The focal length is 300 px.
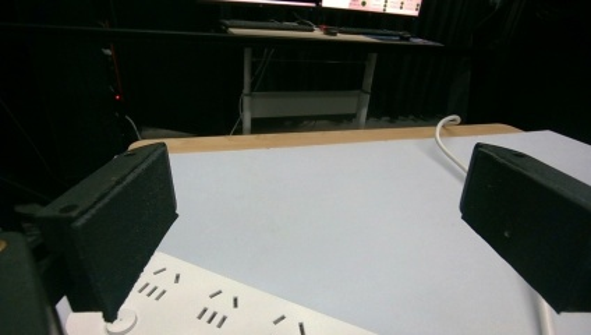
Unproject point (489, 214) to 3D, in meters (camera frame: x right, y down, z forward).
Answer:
(0.055, 0.013, 0.085)

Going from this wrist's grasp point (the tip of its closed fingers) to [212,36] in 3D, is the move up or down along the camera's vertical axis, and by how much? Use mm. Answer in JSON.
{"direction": "up", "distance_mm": 461}

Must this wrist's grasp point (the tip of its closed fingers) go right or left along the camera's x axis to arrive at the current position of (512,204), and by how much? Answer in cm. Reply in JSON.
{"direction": "right", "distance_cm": 4.6}

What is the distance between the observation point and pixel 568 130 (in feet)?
3.75

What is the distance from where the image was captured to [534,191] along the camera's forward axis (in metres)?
0.07

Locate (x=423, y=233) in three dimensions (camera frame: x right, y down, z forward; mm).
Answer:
(127, 66, 301)

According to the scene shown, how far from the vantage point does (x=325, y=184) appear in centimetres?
37.1

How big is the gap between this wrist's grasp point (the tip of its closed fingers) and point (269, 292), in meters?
0.15

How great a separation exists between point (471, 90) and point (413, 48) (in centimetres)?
44.5

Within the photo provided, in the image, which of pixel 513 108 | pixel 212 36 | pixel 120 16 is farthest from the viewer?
pixel 120 16

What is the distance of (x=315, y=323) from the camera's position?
0.558 ft

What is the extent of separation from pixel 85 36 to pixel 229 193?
0.91 metres

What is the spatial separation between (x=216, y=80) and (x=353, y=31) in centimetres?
84.3

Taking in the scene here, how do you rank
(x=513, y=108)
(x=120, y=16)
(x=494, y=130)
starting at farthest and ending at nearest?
(x=120, y=16) → (x=513, y=108) → (x=494, y=130)

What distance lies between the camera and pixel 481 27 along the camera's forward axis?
153.8cm

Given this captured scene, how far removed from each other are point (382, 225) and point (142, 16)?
181.3cm

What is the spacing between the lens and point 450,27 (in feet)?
8.04

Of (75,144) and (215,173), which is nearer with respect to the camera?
(215,173)

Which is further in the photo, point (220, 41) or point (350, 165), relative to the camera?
point (220, 41)

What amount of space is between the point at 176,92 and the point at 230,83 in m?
0.33

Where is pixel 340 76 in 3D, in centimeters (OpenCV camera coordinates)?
(32.7, -66.5, 219.5)

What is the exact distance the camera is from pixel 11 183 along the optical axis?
3.610ft

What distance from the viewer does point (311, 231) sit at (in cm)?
29.3

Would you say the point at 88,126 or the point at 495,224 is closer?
the point at 495,224

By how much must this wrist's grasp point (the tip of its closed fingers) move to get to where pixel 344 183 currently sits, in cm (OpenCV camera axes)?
(5.2, 1.8, 26.8)

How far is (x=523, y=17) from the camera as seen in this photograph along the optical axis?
1248 mm

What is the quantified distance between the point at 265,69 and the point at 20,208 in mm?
1478
